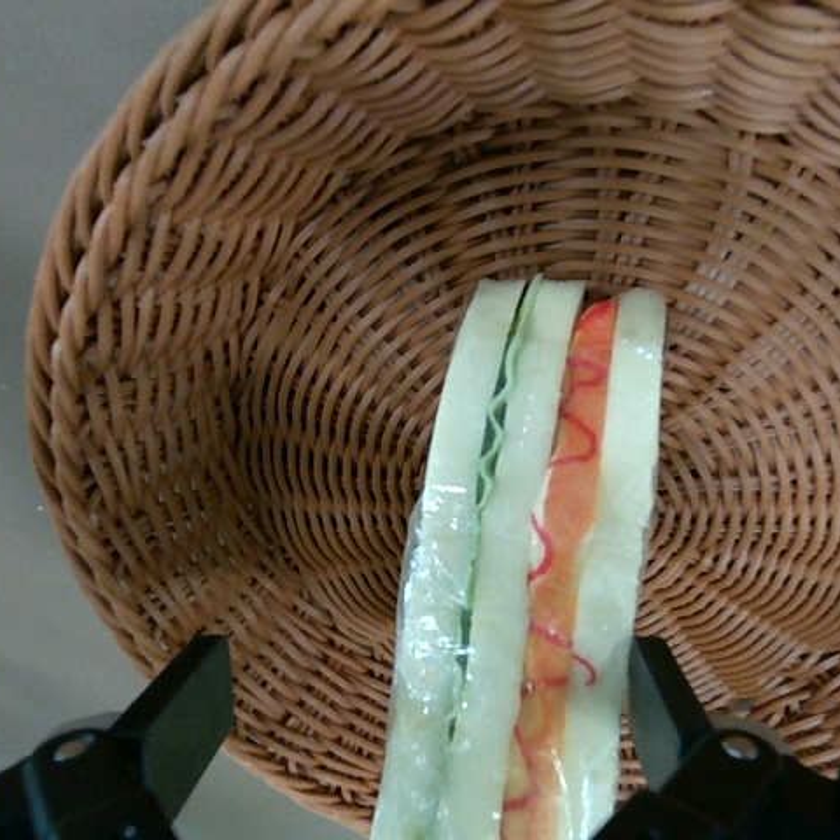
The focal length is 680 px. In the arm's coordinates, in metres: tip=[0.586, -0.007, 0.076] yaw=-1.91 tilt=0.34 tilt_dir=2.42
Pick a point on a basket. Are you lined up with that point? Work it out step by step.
Basket: pixel (237, 438)
Spot straight below the gripper: (435, 646)
Gap right in the image: about -0.078 m
Gap up in the image: about 0.017 m
Image right, in the arm's axes = (cos(yaw), sin(yaw)) = (cos(-1.91), sin(-1.91)) = (-0.333, -0.943)
Image up, in the arm's axes = (-sin(yaw), cos(yaw)) = (0.943, -0.333)
Move = gap right * image right + gap up * image up = -0.078 * (-0.333, -0.943) + 0.017 * (0.943, -0.333) = (0.042, 0.068) m
New position = tip + move = (0.586, -0.007) + (0.042, 0.068) = (0.628, 0.061) m
Distance to move = sqrt(0.042^2 + 0.068^2) = 0.080 m
Lined up (within 0.02 m)? 0.080 >= 0.02, so no
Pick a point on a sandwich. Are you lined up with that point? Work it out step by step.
Sandwich: pixel (426, 681)
Spot straight below the gripper: (435, 646)
Gap right in the image: about 0.001 m
Gap up in the image: about 0.007 m, after correcting for the viewing angle (in raw pixels, the point is below the landing spot)
Image right, in the arm's axes = (cos(yaw), sin(yaw)) = (cos(-1.91), sin(-1.91)) = (-0.333, -0.943)
Image up, in the arm's axes = (-sin(yaw), cos(yaw)) = (0.943, -0.333)
Move = gap right * image right + gap up * image up = 0.001 * (-0.333, -0.943) + 0.007 * (0.943, -0.333) = (0.006, -0.003) m
New position = tip + move = (0.586, -0.007) + (0.006, -0.003) = (0.592, -0.010) m
Distance to move = sqrt(0.006^2 + (-0.003)^2) = 0.007 m
Lined up (within 0.02 m)? 0.007 < 0.02, so yes
